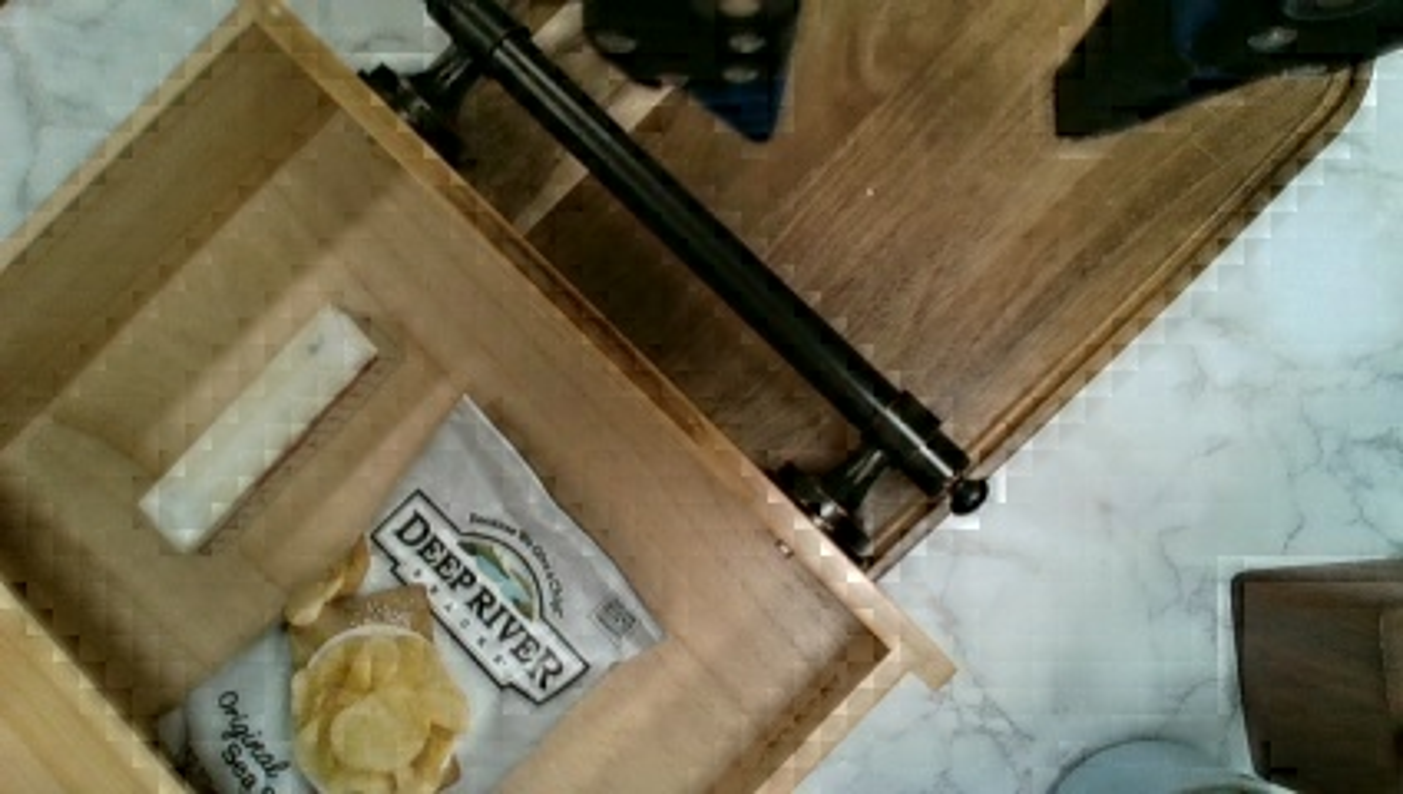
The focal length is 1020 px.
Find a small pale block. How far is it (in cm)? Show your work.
Location: (256, 431)
Edge pixels: (162, 531), (356, 323)
Apparent span = sqrt((356 - 162)**2 + (531 - 323)**2) = 284 px
Physical span ~ 11.6 cm
Distance = focal length * physical span / apparent span = 1020 * 11.6 / 284 = 41.7 cm
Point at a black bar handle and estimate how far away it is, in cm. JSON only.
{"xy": [713, 249], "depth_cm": 39.1}
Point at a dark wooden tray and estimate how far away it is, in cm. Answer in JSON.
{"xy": [928, 213], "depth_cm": 45.8}
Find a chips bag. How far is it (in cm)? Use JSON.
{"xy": [448, 610], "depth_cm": 41.1}
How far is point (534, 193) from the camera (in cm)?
47.3
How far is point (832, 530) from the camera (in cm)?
36.1
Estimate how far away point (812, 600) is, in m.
0.43
